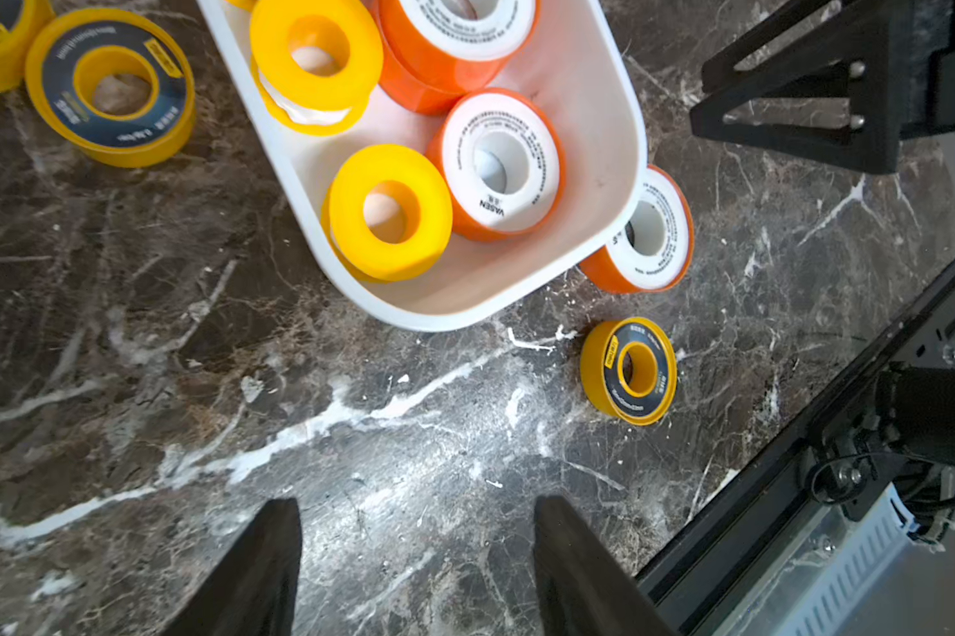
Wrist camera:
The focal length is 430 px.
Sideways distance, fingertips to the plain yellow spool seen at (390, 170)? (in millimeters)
left 10 mm

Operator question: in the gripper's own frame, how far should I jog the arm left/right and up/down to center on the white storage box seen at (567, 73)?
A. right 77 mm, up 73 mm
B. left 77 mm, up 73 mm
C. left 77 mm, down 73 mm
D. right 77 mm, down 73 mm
A

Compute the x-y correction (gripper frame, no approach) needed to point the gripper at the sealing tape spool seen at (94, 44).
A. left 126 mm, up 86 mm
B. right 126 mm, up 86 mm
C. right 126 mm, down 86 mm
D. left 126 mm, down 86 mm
A

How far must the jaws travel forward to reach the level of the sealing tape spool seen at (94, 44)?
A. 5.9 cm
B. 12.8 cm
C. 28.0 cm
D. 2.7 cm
B

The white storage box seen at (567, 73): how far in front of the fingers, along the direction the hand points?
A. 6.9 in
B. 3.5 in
A

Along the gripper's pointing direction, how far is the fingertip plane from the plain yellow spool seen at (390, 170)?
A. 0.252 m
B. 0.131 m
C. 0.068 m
B

